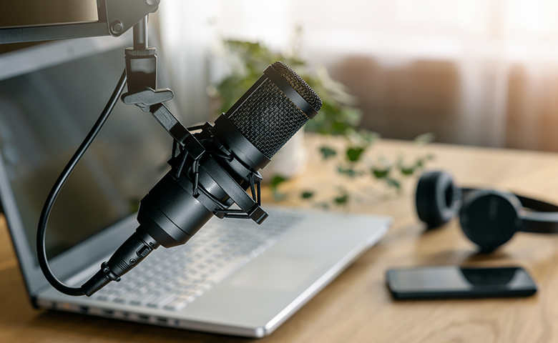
From the camera's viewpoint, is the black smartphone seen at (460, 283) closer in than the condenser microphone seen at (217, 171)? Return JSON. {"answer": false}
Do you think the green plant seen at (322, 123) or the laptop keyboard seen at (197, 263) is closer to the camera? Return JSON. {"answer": "laptop keyboard"}
From the camera, how far is the headphone ear cup seen at (490, 218) (metres)? Return JSON. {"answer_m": 0.949}
how far away is the black cable seen at (60, 185) from the camera in this shot
Answer in metres. Return JSON. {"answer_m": 0.652}
Which is farther from the spot the photo was taken from, the spot at pixel (104, 236) or the spot at pixel (534, 171)? Return JSON. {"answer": "spot at pixel (534, 171)"}
what depth is the spot at pixel (58, 240) at
Answer in metres. Return JSON. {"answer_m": 0.884}
The spot at pixel (109, 193) — depth (metres)? Return JSON. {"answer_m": 0.962}
